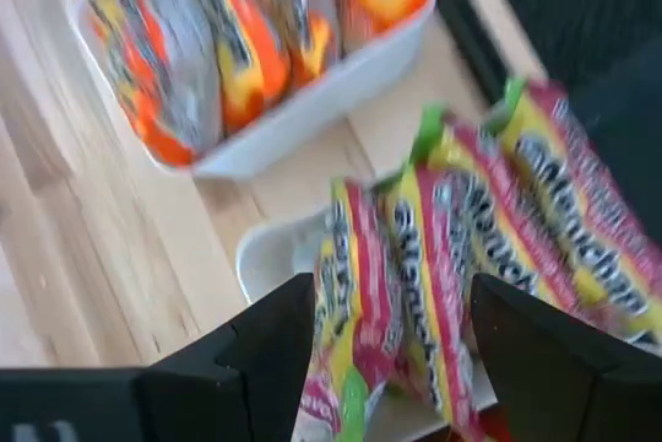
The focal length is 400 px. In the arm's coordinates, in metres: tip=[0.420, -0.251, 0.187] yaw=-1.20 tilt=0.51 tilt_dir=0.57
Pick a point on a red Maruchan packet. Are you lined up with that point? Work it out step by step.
Red Maruchan packet: pixel (428, 233)
Going straight down, the gripper lands at: (398, 286)
Offset right in the picture ~ 0.014 m
Offset up in the picture ~ 0.024 m
Picture right, in the arm's axes = (cos(yaw), sin(yaw)) = (cos(-1.20), sin(-1.20)) = (0.362, -0.932)
Picture up, in the arm's axes = (-sin(yaw), cos(yaw)) = (0.932, 0.362)
Move = offset right * picture right + offset up * picture up = 0.014 * (0.362, -0.932) + 0.024 * (0.932, 0.362) = (0.027, -0.004) m
Target = tip + move = (0.420, -0.251) + (0.027, -0.004) = (0.447, -0.255) m
Length of the move = sqrt(0.027**2 + (-0.004)**2) = 0.027 m
Lined up (within 0.02 m)? 0.027 >= 0.02, so no
